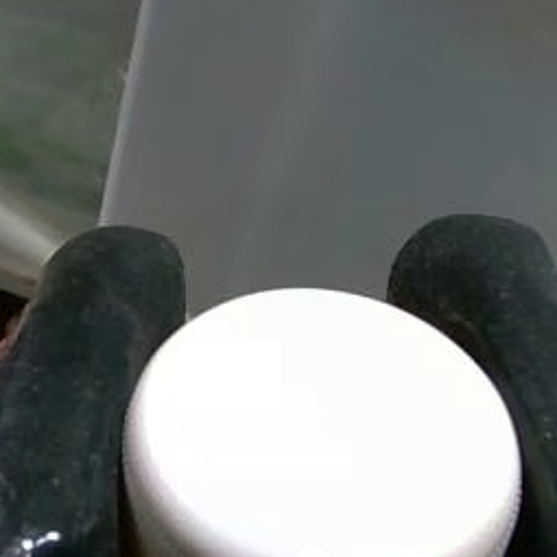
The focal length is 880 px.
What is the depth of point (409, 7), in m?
0.296
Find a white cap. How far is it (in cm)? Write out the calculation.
Position in the image: (322, 451)
Endpoints: (129, 507), (516, 507)
Size in pixels = 516 - 129 = 387 px
Physical size ≈ 2.6 cm
Distance from the camera = focal length * physical size / size in pixels = 880 * 2.6 / 387 = 5.9 cm
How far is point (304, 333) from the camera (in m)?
0.071
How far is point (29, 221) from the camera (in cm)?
69.9
